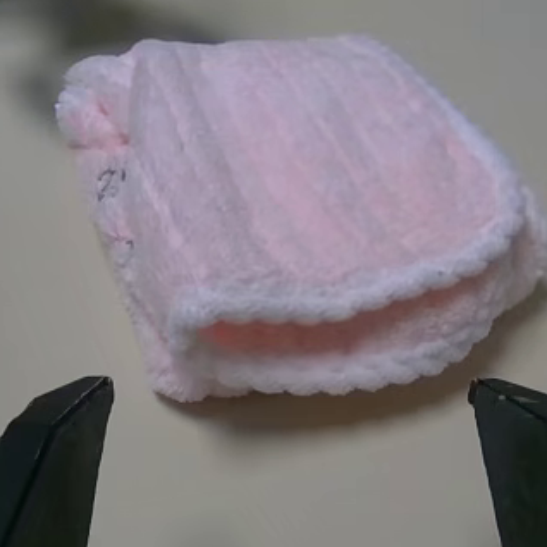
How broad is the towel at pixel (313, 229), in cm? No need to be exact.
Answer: ~14 centimeters
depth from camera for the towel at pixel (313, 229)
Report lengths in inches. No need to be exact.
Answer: ~8 inches
